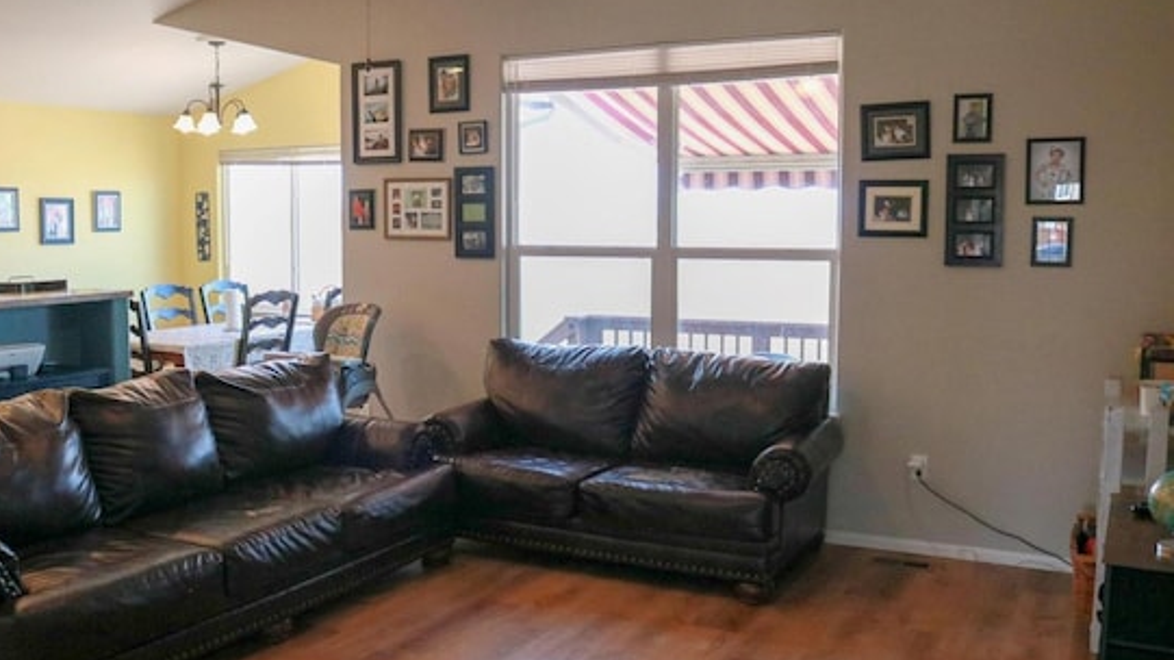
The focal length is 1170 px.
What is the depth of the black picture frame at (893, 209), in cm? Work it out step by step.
Edge pixels: (858, 209), (928, 209)
True size ≈ 29.1 cm
Apparent size = 928 - 858 = 70 px
Depth = focal length * true size / apparent size = 1170 * 29.1 / 70 = 486.4 cm
